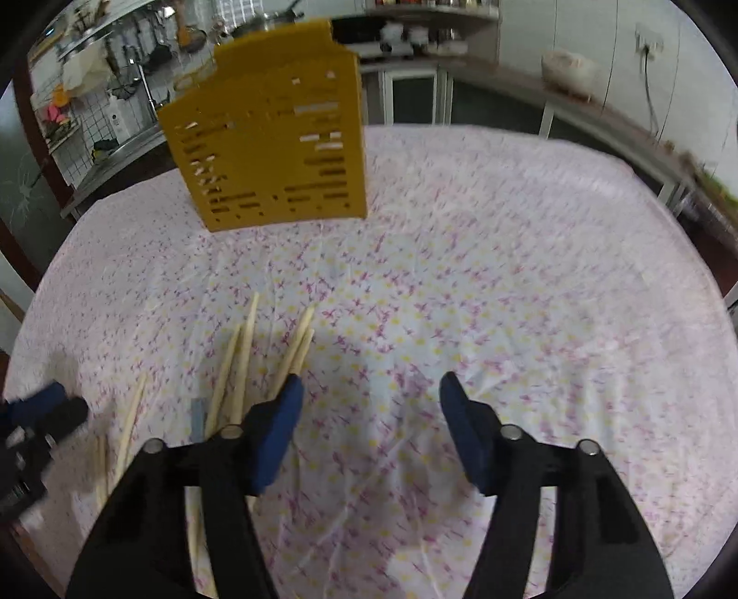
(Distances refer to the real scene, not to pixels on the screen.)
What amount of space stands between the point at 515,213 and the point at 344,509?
25.3cm

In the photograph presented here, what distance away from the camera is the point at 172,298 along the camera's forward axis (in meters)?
0.19

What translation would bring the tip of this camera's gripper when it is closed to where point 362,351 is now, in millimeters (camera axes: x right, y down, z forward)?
(-5, -9, 28)

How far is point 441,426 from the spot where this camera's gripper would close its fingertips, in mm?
44

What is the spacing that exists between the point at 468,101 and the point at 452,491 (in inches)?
52.87

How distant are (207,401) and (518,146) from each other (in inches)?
16.79

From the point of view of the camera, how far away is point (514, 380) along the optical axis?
14.0 cm

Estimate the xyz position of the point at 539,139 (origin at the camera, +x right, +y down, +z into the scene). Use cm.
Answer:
(26.1, -25.1, 32.5)

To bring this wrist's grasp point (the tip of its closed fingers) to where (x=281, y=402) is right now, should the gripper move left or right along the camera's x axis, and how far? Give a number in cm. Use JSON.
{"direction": "left", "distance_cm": 3.2}

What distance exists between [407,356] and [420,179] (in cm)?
18.0

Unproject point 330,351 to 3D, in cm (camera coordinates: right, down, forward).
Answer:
(-2.2, 2.8, 15.8)

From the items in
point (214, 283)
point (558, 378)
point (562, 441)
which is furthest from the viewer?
point (214, 283)

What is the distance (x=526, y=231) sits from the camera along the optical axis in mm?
207

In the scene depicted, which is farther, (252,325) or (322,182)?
(322,182)

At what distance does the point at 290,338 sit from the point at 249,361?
2.9 cm

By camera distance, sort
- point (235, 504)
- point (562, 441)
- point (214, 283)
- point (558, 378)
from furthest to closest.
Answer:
1. point (214, 283)
2. point (558, 378)
3. point (562, 441)
4. point (235, 504)

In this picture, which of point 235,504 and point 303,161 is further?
point 303,161

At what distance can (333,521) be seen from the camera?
105 millimetres

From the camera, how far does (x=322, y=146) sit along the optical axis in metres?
0.17

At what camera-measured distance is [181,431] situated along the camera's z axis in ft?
0.42

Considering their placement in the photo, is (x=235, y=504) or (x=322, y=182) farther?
(x=322, y=182)

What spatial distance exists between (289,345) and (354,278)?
0.06m

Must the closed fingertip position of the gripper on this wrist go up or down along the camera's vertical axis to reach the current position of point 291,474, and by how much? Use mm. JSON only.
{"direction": "down", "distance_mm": 50}

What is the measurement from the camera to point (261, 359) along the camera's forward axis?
0.512 feet

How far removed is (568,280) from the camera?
0.577 ft

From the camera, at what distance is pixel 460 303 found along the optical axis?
171mm

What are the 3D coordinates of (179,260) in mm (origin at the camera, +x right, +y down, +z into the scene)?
(-170, -38, 210)
